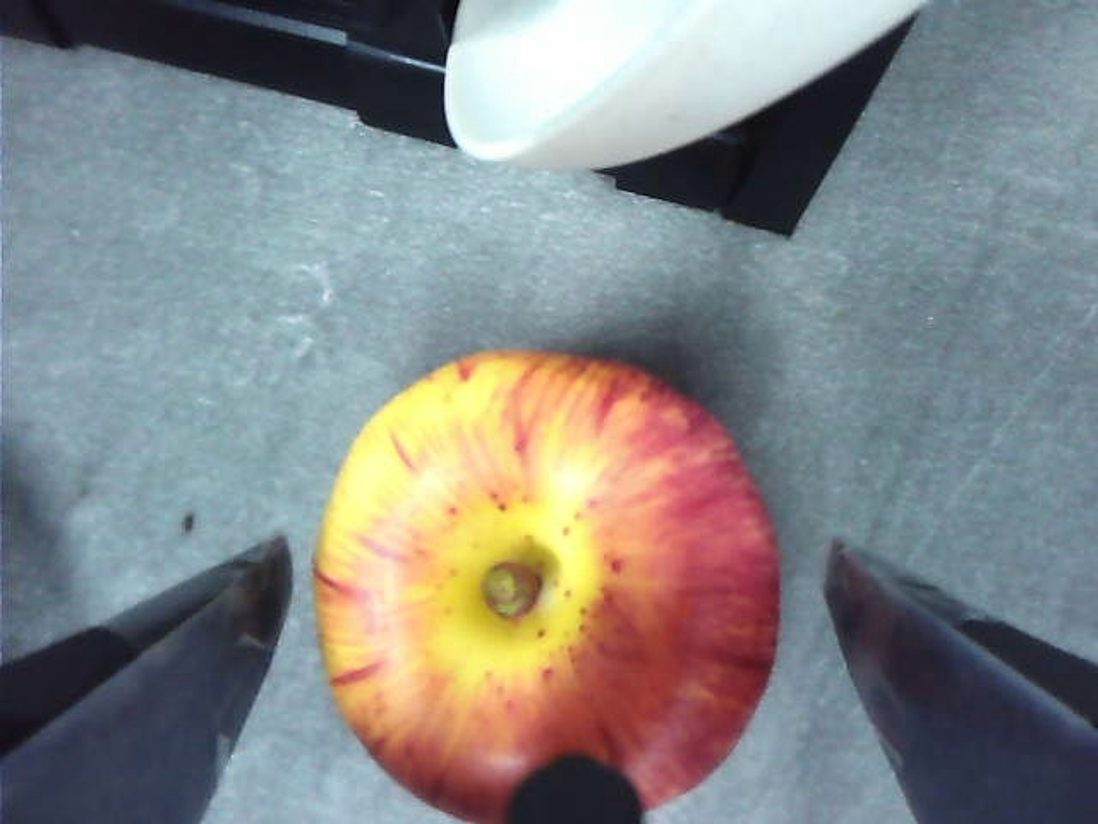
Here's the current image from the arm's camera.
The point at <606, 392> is 64 millimeters above the table.
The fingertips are 30 millimeters off the table.
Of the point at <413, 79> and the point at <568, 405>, the point at <413, 79> is lower.
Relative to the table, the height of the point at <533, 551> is 63 millimeters.
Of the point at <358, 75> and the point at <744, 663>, the point at <358, 75> is lower.
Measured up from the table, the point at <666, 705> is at 64 millimeters.
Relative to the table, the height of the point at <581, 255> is 0 millimeters.
